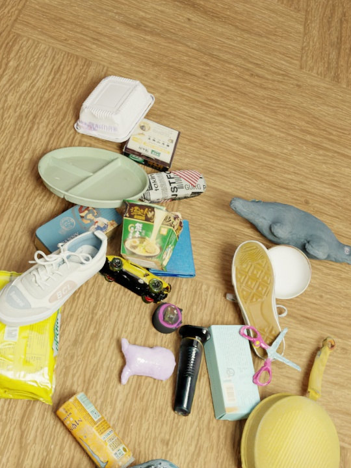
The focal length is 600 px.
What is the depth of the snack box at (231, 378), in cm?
112.9
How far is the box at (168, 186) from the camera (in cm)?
130.9
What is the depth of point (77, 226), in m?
1.150
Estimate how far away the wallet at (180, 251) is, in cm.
124.0
